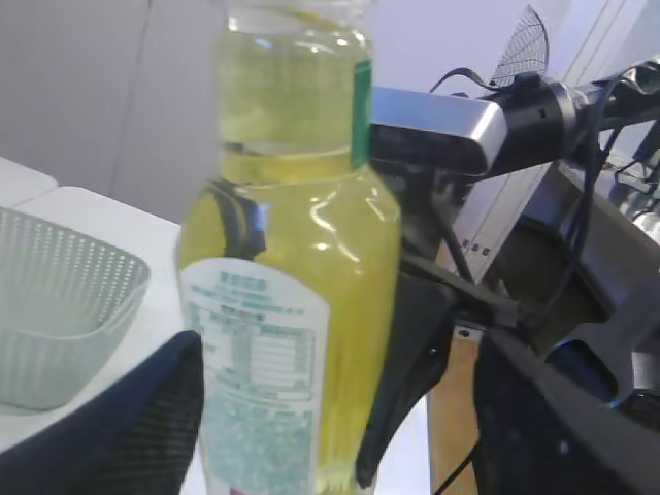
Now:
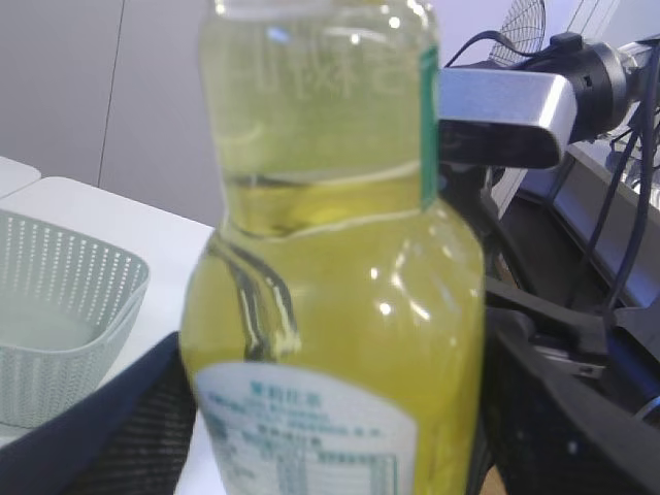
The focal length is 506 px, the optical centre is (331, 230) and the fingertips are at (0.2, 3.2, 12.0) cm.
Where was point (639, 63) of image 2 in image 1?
[591, 100]
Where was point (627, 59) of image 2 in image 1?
[579, 96]
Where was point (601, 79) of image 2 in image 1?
[554, 112]
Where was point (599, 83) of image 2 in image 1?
[552, 115]
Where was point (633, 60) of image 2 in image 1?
[584, 98]
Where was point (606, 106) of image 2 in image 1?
[558, 134]
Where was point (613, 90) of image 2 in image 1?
[563, 121]
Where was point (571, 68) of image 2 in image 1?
[529, 101]
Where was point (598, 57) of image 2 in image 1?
[553, 93]
